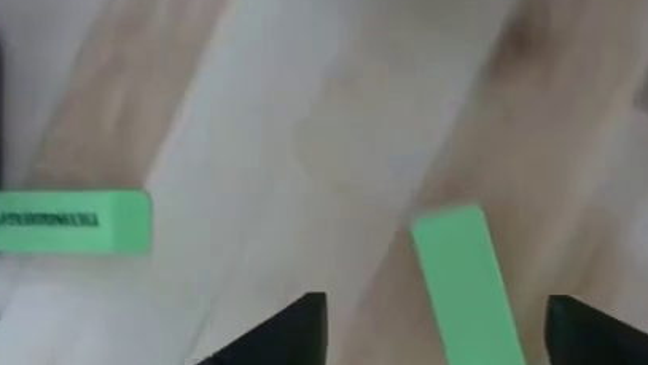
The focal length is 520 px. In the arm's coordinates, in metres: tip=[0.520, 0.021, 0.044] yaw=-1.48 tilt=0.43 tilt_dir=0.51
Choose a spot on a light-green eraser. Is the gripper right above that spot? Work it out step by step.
Light-green eraser: at (472, 310)
Going straight down, the gripper lands at: (450, 296)
Gap right in the image ≈ 0.006 m
Gap up in the image ≈ -0.005 m
Image right, in the arm's axes = (cos(yaw), sin(yaw)) = (cos(-1.48), sin(-1.48)) = (0.091, -0.996)
Image up, in the arm's axes = (-sin(yaw), cos(yaw)) = (0.996, 0.091)
Move = gap right * image right + gap up * image up = 0.006 * (0.091, -0.996) + (-0.005) * (0.996, 0.091) = (-0.004, -0.006) m
New position = tip + move = (0.520, 0.021) + (-0.004, -0.006) = (0.516, 0.015) m
Distance to move = sqrt((-0.004)^2 + (-0.006)^2) = 0.007 m
Lined up (within 0.02 m)? 0.007 < 0.02, so yes
